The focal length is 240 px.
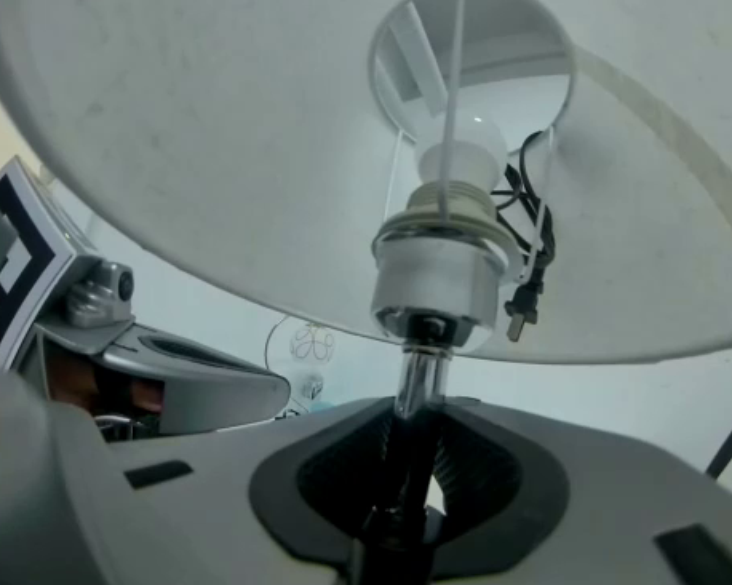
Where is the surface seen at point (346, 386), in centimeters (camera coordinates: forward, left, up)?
(95.8, 8.7, -37.7)

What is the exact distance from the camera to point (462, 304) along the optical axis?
0.093 metres

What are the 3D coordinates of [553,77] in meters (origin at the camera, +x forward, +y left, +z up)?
(0.735, -0.922, 1.129)

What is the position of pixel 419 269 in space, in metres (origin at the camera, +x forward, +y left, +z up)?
(0.096, -0.022, 0.009)

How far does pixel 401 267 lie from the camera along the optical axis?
0.322 ft

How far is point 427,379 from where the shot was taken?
0.311ft

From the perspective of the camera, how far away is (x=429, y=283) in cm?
9.6

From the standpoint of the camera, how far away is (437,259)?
0.312 feet

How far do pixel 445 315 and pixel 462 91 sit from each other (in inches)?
59.56

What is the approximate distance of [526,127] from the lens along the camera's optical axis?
766mm

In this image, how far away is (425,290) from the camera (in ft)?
0.313

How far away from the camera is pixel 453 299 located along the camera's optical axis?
94 mm

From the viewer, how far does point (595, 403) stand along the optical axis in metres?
0.479
